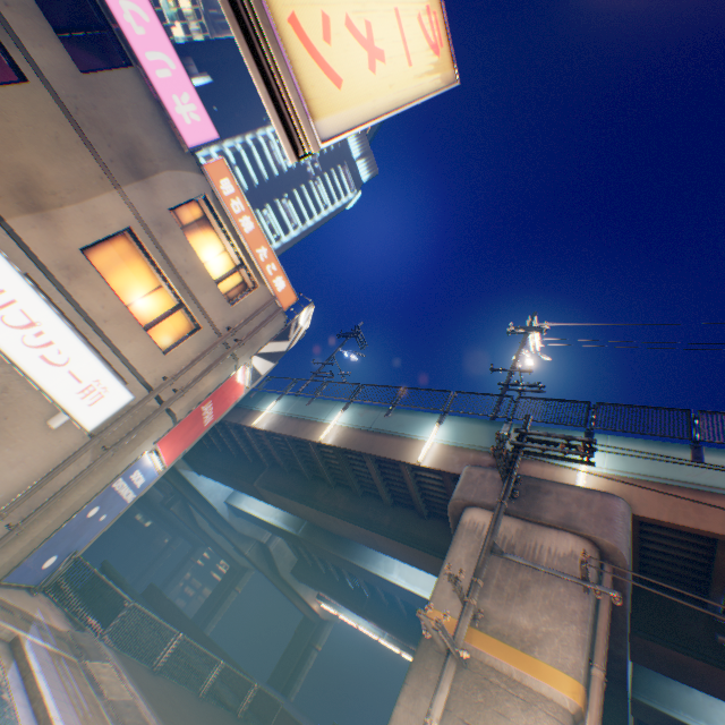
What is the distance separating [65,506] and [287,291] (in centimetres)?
1024

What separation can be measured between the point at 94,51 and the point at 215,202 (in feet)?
16.3

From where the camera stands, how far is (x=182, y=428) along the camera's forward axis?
43.4ft

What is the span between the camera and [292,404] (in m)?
19.6

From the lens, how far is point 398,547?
15.4 metres

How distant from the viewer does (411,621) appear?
2730 cm

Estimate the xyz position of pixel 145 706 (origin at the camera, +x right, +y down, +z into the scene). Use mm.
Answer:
(-5105, 8091, 8531)

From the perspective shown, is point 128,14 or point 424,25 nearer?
point 424,25

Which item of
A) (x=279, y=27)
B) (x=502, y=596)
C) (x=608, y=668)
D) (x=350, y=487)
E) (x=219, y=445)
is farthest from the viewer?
(x=219, y=445)

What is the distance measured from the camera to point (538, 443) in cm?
934

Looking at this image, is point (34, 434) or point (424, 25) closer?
point (424, 25)

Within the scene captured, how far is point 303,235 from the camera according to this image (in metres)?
53.1

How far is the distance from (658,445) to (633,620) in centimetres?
496

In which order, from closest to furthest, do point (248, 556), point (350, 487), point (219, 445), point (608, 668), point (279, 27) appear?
point (279, 27) < point (608, 668) < point (350, 487) < point (219, 445) < point (248, 556)

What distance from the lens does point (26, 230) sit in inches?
361

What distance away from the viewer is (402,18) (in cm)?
396

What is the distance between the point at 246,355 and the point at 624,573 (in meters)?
13.3

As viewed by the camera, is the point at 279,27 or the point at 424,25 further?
the point at 424,25

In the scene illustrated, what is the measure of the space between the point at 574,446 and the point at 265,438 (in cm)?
1506

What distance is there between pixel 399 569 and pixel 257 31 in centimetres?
2166

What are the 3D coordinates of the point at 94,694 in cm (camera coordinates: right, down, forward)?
(-587, 729, 795)

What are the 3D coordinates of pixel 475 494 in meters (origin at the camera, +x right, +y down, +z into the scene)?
(3.23, 3.79, 10.40)

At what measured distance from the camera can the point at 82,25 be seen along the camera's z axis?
1058 cm
